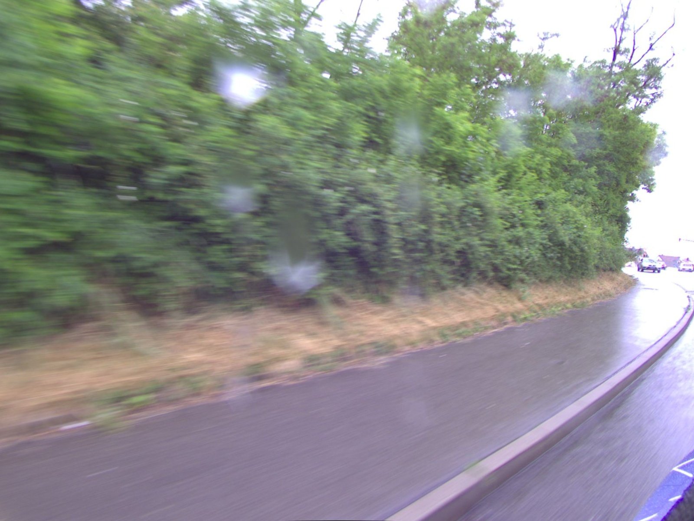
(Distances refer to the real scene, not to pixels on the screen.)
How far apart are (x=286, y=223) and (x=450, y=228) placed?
3.49 meters

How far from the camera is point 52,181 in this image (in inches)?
175

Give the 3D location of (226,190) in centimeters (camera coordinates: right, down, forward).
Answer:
(-153, -85, 541)

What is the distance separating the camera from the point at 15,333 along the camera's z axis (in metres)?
3.73

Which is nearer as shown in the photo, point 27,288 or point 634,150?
point 27,288

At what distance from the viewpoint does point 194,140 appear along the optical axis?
15.1 ft

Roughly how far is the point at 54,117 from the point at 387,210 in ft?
14.6

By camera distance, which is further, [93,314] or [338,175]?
[338,175]

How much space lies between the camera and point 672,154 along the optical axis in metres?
22.6

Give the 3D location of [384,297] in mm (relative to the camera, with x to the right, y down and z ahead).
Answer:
(613, 576, 6996)

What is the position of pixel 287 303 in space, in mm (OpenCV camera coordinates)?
(-809, 559, 5854)

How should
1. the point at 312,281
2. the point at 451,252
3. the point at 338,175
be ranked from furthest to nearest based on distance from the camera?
the point at 451,252 → the point at 338,175 → the point at 312,281

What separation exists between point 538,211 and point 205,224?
850 centimetres

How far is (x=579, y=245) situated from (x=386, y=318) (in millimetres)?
8737

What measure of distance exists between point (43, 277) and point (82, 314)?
0.58m

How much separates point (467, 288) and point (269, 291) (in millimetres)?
4671

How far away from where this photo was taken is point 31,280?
3722 mm

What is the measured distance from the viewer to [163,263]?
15.3 feet

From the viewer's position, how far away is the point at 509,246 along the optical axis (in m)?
9.91

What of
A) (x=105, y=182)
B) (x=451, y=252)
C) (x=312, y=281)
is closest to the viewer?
(x=105, y=182)

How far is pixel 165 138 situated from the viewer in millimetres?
4984

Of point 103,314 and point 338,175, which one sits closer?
point 103,314

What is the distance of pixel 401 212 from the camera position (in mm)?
6884
